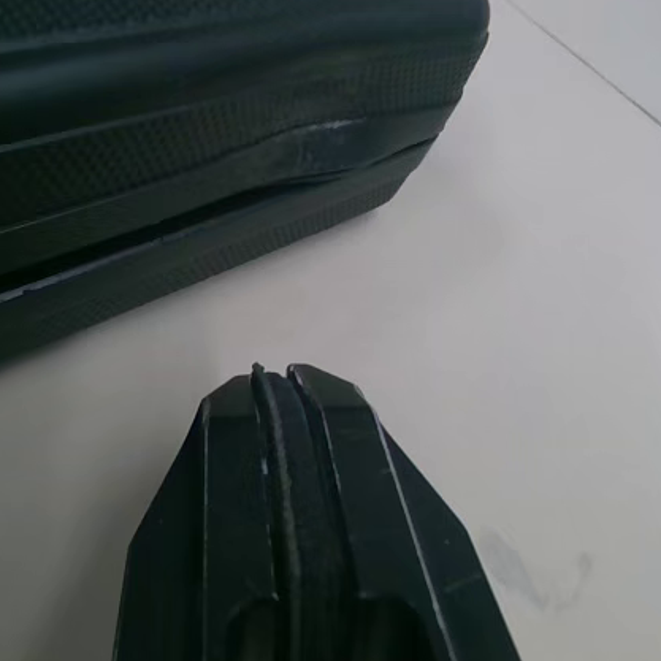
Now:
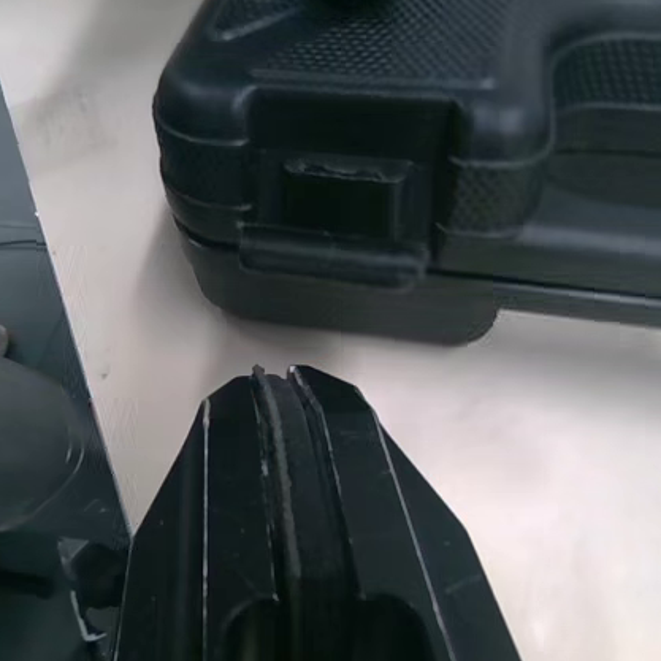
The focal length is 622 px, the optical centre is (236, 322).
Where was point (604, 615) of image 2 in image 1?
out of view
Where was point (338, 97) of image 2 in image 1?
moved
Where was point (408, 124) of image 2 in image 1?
out of view
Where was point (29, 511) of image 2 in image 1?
out of view
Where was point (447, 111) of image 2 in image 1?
moved
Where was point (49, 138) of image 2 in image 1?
out of view
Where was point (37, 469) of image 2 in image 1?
out of view
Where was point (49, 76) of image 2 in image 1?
out of view
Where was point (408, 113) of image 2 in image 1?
moved
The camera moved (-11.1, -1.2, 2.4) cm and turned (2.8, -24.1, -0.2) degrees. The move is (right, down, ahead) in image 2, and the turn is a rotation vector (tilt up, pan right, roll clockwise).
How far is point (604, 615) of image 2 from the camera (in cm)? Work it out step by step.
Same point in image 1: out of view, so can't triangulate
Depth: about 10.4 cm
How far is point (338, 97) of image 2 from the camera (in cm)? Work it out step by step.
Same point in image 1: it moved, so can't triangulate
Depth: about 10.4 cm
